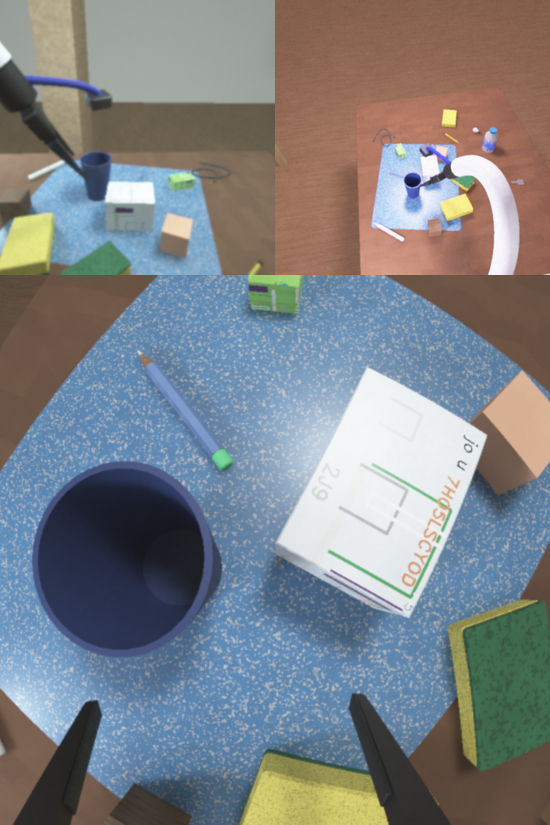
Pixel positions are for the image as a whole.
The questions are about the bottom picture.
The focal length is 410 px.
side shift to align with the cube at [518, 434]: 17.1 cm right
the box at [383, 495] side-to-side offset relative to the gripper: 7.1 cm right
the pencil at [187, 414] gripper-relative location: 2.1 cm left, 7.4 cm up, 17.5 cm forward
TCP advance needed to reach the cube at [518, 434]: 10.0 cm
